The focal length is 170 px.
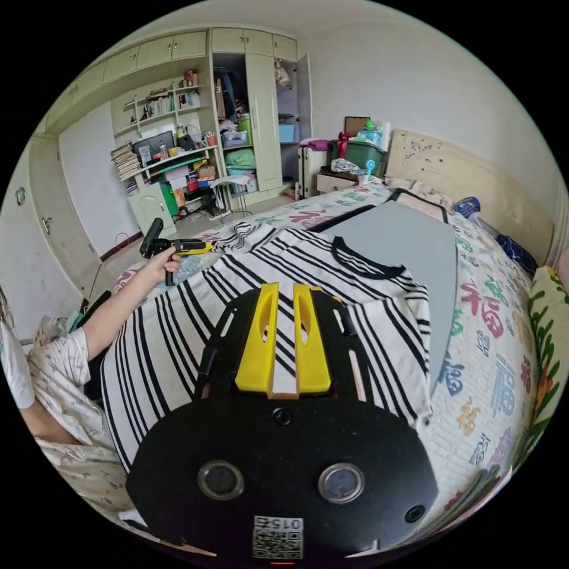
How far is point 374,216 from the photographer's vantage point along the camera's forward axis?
0.897 m

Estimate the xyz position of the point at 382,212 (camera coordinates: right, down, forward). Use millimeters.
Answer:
(687, -526, 962)

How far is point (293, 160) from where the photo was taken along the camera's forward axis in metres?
3.138

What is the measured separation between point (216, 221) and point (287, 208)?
6.764ft

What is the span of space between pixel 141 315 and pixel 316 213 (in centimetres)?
103.7

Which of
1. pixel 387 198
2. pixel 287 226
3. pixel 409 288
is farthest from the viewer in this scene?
pixel 387 198

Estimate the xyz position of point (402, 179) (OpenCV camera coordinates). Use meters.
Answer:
(1.553, -1.410, 1.539)

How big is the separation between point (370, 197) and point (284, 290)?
4.682 ft

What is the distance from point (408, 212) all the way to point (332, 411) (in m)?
1.518

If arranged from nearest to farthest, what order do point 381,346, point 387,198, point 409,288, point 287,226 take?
point 381,346 < point 409,288 < point 287,226 < point 387,198

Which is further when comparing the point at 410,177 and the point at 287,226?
the point at 410,177

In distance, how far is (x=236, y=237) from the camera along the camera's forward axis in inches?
30.52

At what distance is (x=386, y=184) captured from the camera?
5.307 feet

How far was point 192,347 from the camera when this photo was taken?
1.205 ft

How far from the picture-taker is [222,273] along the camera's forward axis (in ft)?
1.816

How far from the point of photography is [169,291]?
1.701 feet

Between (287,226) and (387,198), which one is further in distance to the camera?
(387,198)

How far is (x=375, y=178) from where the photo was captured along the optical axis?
1697mm

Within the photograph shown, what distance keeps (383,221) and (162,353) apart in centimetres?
119.8

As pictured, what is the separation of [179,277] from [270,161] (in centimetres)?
330.6

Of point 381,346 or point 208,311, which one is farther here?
point 208,311

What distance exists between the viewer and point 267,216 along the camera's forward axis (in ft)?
3.158

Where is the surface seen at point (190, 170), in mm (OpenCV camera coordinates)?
(-1750, -2251, 2439)
